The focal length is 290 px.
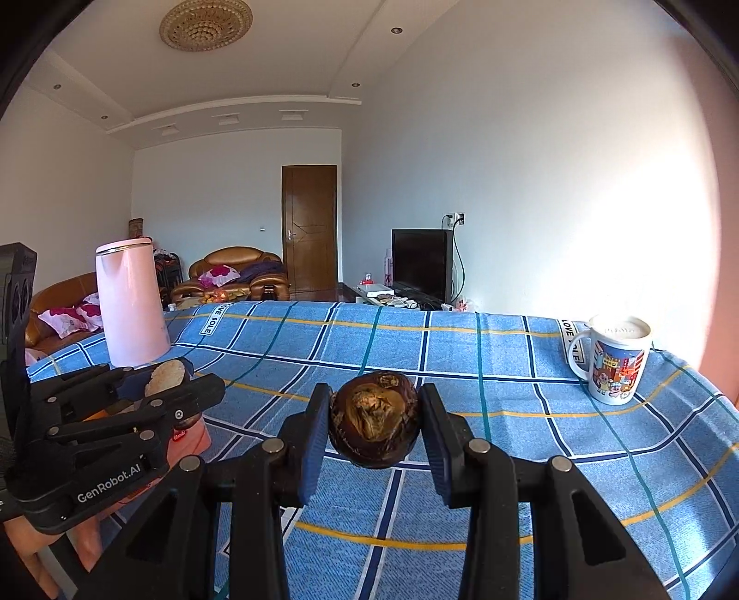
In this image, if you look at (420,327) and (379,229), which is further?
(379,229)

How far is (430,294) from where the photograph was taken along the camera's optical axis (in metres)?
1.759

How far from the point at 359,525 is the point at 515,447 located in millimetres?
150

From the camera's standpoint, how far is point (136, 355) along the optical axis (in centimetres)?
35.8

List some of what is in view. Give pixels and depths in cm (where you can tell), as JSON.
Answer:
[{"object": "pink kettle", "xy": [129, 300], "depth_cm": 34.2}, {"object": "patterned mug", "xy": [616, 359]}]

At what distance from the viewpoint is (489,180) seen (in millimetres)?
1325

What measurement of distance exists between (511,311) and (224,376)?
1.348 m

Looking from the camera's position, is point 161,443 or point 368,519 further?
point 368,519

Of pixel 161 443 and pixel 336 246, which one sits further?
pixel 336 246

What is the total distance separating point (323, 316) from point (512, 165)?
1.290 m

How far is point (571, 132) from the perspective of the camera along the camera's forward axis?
765 millimetres

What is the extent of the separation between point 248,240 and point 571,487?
173.19 inches

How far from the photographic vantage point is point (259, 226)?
12.634 ft

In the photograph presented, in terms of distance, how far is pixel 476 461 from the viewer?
0.231 feet

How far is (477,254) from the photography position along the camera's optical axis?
1532 mm

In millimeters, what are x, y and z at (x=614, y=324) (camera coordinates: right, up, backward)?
(308, -8, -264)

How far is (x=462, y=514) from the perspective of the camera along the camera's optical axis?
6.17 inches

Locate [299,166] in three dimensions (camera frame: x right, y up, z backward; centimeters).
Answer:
(-114.4, 236.2, -387.0)
